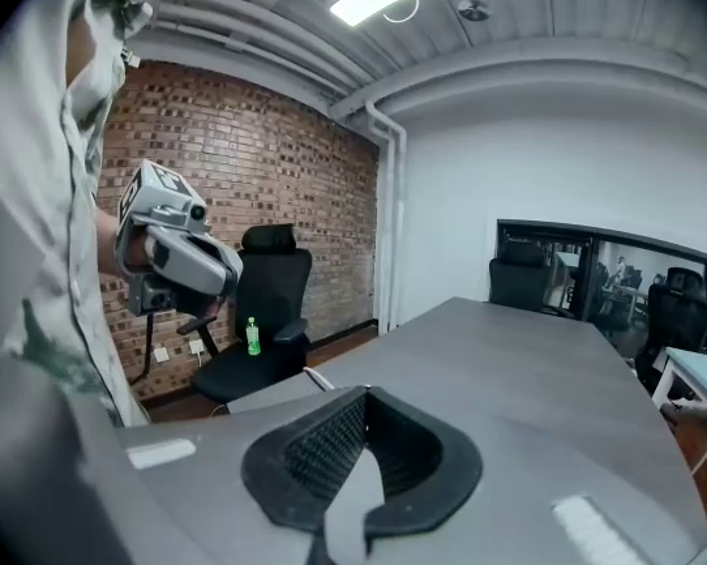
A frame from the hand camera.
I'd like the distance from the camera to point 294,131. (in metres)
1.333 m
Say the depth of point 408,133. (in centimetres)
174.2 cm
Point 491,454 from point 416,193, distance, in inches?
77.6 in
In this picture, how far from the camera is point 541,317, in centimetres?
65.9 cm
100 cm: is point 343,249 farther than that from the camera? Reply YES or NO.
YES
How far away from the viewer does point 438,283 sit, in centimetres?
170.3 cm
